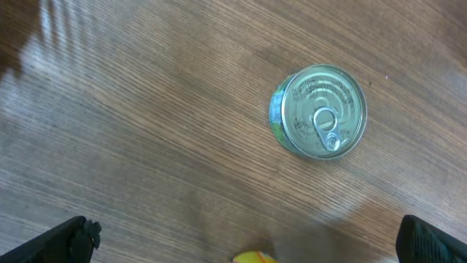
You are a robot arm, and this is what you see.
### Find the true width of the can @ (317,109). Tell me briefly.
8.0cm, roughly.

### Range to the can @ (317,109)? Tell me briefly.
I'd estimate 24.3cm.

